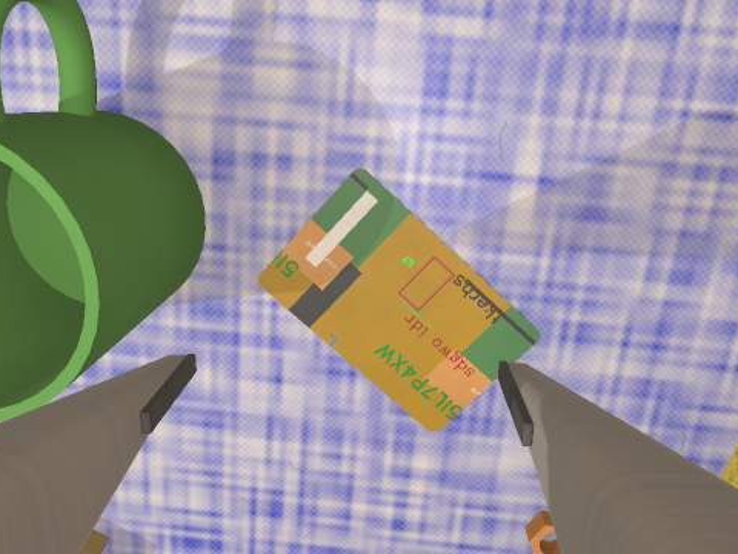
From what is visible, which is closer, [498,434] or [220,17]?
[220,17]

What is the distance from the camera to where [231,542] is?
24.0cm

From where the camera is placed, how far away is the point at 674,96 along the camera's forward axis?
0.608ft

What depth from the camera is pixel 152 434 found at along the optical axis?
0.747ft

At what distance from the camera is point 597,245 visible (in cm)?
20.0

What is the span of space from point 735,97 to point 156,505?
24.8 cm

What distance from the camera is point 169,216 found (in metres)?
0.17

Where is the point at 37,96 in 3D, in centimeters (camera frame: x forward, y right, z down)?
(19.4, -10.7, -5.8)

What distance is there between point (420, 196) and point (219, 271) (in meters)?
0.07

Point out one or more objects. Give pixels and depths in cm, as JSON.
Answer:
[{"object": "card", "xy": [397, 302], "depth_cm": 20.7}, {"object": "nut", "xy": [538, 531], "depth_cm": 22.2}]

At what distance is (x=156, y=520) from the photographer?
23.9cm

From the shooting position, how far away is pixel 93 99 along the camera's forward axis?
0.17 meters

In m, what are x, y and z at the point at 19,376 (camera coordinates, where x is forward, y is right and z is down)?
(0.157, -0.092, 0.026)

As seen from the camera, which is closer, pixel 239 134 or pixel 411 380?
pixel 239 134

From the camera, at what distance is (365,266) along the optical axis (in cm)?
20.4

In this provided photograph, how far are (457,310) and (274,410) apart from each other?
0.252 feet
